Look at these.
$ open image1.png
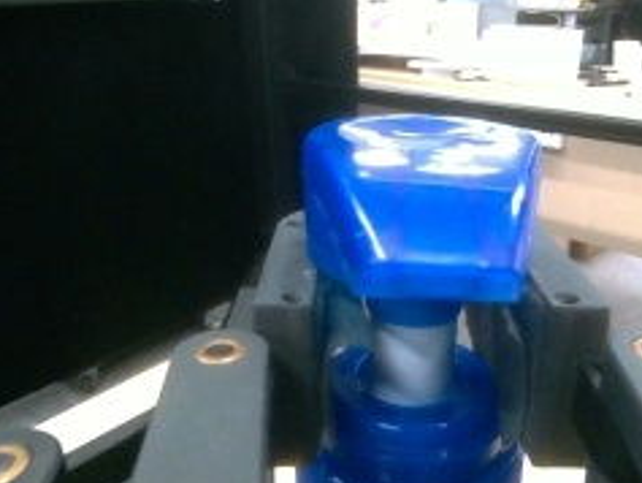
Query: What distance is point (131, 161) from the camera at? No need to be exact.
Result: 141 cm, roughly.
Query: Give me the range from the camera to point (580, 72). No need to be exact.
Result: I'd estimate 172 cm.
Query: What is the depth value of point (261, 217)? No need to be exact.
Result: I'd estimate 170 cm.
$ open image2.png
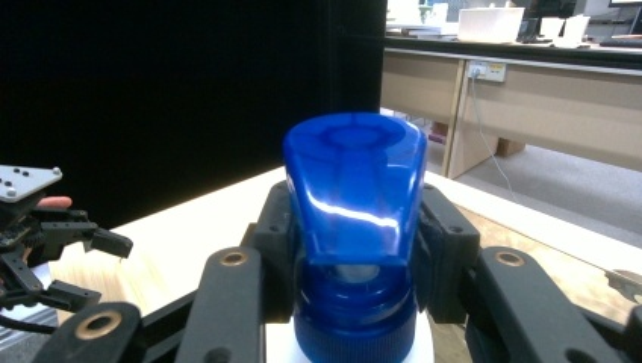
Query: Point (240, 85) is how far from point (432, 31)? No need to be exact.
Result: 106 cm or so.
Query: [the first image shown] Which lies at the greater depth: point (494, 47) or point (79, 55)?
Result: My answer is point (494, 47).
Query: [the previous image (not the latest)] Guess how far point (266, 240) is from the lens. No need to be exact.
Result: About 171 cm from the camera.
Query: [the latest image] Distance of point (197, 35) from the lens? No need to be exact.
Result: I'd estimate 119 cm.
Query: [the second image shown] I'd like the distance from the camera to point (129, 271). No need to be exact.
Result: About 42 cm.
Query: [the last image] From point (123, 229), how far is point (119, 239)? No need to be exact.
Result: roughly 16 cm
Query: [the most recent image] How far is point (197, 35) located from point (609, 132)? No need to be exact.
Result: Roughly 160 cm in a straight line.
